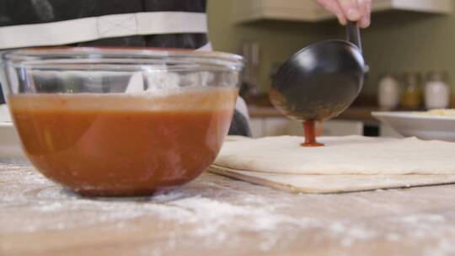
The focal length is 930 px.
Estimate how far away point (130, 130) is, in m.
0.677
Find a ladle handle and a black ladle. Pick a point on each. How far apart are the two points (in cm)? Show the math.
Ladle handle: pixel (354, 34), depth ≈ 97.6 cm
Black ladle: pixel (321, 78), depth ≈ 87.8 cm
Difference in the image plane ≈ 6.8 cm
Depth difference = 97.6 - 87.8 = 9.8 cm
Distance = √(difference in the image plane² + depth difference²) = √(6.8² + 9.8²) = 11.9 cm
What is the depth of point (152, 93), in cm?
68.4
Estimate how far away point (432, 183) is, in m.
0.765
